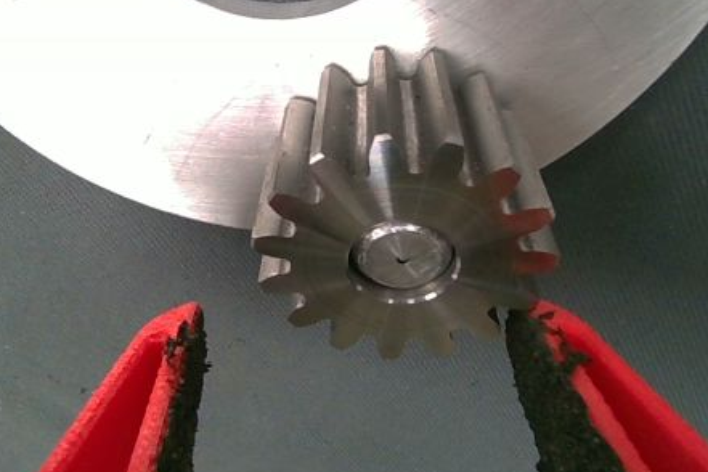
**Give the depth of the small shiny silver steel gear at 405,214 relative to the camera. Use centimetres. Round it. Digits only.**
8

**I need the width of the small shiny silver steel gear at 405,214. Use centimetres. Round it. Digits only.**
4

